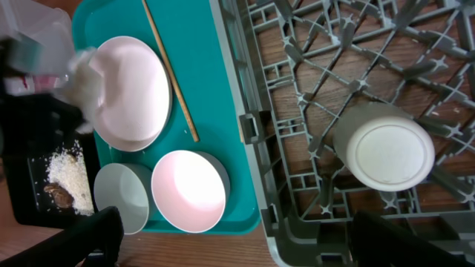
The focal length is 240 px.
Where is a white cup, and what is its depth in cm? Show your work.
Position in the image: (383, 144)
Endpoints: (355, 176), (410, 117)
Apparent size = sqrt((410 - 355)^2 + (176 - 117)^2) = 81 px
Physical size: about 5.7 cm
Distance from the camera = focal length * physical size / apparent size = 240 * 5.7 / 81 = 16.9 cm
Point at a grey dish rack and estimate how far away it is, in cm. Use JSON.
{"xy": [307, 208], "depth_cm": 30.4}
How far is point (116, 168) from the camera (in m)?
0.406
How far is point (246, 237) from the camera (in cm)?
35.6
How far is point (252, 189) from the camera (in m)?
0.343
